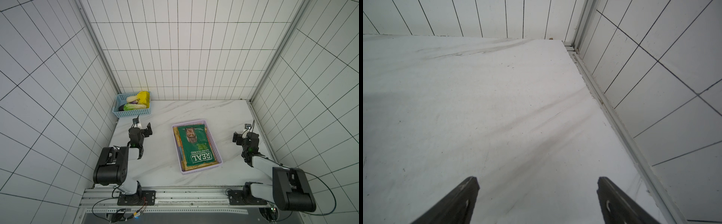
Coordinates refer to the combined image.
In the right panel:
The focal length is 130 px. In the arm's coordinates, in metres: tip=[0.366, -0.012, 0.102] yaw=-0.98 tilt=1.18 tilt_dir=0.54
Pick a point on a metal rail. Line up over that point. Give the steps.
Metal rail: pixel (613, 114)
Spot straight below the gripper: (531, 202)
Gap right in the image ≈ 0.193 m
Gap up in the image ≈ 0.171 m
Image right, in the arm's axes = (cos(yaw), sin(yaw)) = (cos(-0.98), sin(-0.98)) = (0.557, -0.830)
Image up, in the arm's axes = (-sin(yaw), cos(yaw)) = (0.830, 0.557)
Move = gap right × image right + gap up × image up = 0.193 × (0.557, -0.830) + 0.171 × (0.830, 0.557) = (0.249, -0.065) m
New position = tip + move = (0.366, -0.012) + (0.249, -0.065) = (0.615, -0.077) m
Length of the move = √(0.249² + (-0.065)²) = 0.257 m
Lined up to begin with (within 0.02 m)? 0.257 ≥ 0.02, so no
